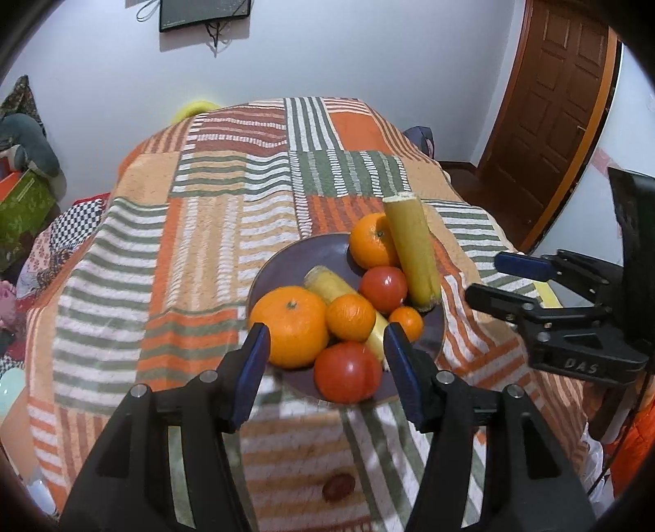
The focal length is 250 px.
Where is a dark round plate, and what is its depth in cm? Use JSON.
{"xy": [290, 264], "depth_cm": 26.3}
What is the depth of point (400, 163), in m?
0.452
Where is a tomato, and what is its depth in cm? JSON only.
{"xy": [346, 370], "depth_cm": 16.1}
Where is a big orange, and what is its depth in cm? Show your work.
Position in the image: (292, 313)
Endpoints: (273, 290), (313, 362)
Apparent size = √((313 - 273)² + (362 - 290)²) = 82 px
Physical size ≈ 6.4 cm
Distance from the camera = focal length × physical size / apparent size = 250 × 6.4 / 82 = 19.5 cm
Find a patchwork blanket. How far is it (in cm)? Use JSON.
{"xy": [148, 302], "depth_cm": 22.8}
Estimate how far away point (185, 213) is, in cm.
31.1
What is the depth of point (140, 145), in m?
0.387
